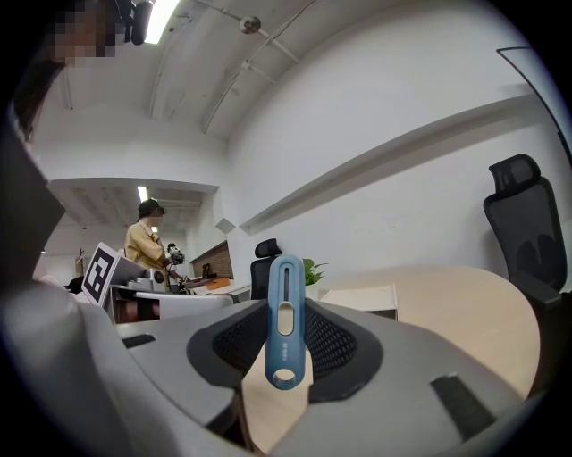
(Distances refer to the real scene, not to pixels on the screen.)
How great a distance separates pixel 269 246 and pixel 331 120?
1.266 m

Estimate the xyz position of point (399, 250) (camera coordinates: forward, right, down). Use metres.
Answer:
(0.697, 0.713, 0.131)

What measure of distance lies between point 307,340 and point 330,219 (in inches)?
39.69

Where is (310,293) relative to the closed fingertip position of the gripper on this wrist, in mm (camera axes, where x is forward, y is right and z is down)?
(498, 124, 254)

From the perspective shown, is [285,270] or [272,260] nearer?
[285,270]

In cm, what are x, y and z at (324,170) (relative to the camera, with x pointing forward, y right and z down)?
(88.1, 27.2, -41.5)

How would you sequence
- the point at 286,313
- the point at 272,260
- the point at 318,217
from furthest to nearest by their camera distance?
the point at 272,260 → the point at 318,217 → the point at 286,313

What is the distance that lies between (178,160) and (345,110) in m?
1.982

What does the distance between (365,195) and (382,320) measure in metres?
0.962

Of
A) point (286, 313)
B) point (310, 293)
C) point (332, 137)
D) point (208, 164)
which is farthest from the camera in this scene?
point (208, 164)

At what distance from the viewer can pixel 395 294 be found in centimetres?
29.4

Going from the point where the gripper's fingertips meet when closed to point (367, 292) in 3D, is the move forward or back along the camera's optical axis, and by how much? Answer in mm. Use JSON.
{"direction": "forward", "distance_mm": 286}

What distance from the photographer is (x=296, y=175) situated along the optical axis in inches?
41.51

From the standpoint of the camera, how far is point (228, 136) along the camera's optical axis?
6.327ft

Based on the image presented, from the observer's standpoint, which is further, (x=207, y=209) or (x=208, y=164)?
(x=207, y=209)

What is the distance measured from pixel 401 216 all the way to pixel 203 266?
4.419 meters

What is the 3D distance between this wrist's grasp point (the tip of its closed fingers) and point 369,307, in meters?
0.354

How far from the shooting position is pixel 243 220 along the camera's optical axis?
163.9 cm

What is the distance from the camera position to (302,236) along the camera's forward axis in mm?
1220

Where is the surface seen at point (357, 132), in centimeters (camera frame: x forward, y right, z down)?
(70.2, 46.1, -63.5)

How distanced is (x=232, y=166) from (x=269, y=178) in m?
0.957

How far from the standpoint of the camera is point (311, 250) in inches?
45.64

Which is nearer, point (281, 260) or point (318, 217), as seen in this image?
point (281, 260)

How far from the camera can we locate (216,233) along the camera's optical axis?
2507 mm

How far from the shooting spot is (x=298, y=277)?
0.345 ft

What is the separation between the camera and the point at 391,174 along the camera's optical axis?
0.703 metres

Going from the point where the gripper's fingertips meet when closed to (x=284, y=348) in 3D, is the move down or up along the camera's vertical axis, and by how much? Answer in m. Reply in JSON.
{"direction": "down", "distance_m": 0.039}
